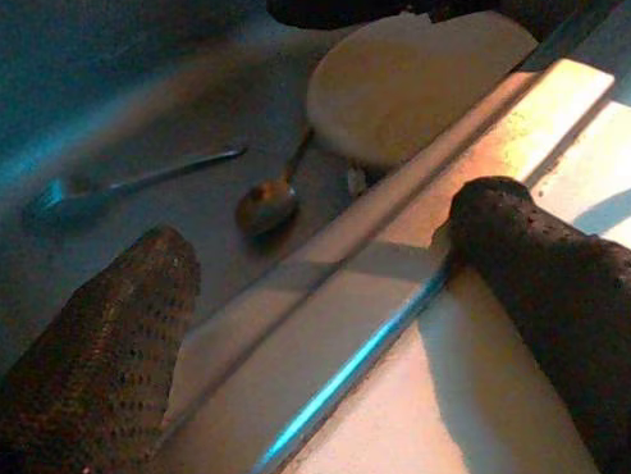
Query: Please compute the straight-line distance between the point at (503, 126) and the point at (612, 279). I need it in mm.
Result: 69 millimeters
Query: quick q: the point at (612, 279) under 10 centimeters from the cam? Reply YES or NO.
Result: YES
